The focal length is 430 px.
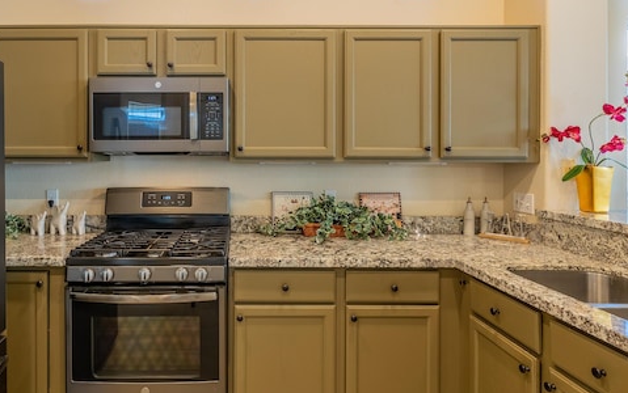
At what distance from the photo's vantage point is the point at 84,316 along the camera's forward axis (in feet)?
6.35

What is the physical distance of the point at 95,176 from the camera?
2.64 m

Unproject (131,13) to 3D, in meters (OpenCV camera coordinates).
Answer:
(-1.17, -1.17, 2.63)

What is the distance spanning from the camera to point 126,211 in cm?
255

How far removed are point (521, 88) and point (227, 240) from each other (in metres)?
1.86

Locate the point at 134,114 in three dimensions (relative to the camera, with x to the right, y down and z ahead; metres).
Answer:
(-0.99, -0.45, 2.28)

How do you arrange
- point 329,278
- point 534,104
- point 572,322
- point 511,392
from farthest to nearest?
point 534,104
point 329,278
point 511,392
point 572,322

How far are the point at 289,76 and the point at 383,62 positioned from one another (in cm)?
54

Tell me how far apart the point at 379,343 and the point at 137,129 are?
1693 mm

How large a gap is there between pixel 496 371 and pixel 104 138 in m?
2.21

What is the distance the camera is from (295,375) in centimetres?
211

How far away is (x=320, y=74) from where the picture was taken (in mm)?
2426

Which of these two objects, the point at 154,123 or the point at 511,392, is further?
the point at 154,123

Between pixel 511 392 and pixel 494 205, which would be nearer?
pixel 511 392

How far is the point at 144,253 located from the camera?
6.50 feet

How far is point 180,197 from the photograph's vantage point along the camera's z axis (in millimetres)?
2606

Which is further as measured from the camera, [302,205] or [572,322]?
[302,205]

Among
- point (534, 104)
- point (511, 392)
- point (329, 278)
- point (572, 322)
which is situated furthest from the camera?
point (534, 104)

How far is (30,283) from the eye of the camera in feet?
6.43

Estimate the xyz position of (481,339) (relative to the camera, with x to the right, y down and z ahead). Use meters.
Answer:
(0.73, 0.64, 1.99)

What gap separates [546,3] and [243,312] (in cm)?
233

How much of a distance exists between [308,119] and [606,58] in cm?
168

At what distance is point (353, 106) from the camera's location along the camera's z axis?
2.46 metres
